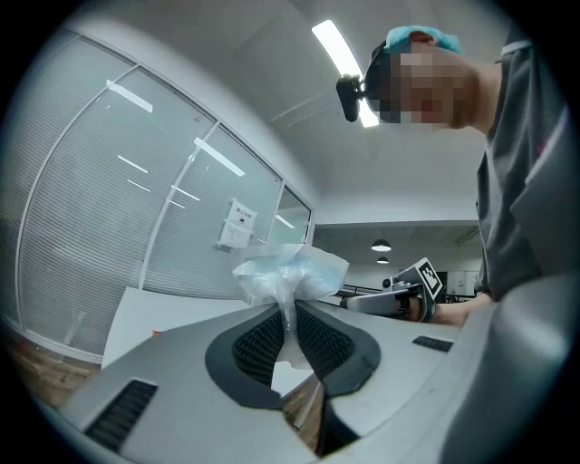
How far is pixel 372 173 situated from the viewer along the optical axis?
2.205m

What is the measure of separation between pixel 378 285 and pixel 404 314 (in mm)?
6874

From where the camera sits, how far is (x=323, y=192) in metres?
2.746

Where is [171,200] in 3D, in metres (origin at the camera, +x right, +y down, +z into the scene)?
(-0.917, -0.235, 0.851)

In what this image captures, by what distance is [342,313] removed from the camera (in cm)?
7.6

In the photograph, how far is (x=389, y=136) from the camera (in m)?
1.776

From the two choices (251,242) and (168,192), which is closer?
(168,192)

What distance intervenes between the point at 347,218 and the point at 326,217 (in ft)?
1.348

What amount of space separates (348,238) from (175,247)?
19.217ft

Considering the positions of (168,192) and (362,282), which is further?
(362,282)

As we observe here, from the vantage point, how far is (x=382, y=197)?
76.74 inches

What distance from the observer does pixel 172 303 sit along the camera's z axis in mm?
688

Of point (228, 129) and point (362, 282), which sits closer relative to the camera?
point (228, 129)

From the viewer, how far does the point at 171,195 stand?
847mm

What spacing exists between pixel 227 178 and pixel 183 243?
737 millimetres

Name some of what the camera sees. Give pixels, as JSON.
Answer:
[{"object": "puffed bulk", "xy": [290, 271]}]

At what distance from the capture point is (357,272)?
239.68 inches

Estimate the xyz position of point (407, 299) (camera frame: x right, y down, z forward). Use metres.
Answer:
(0.175, 0.103, 0.155)
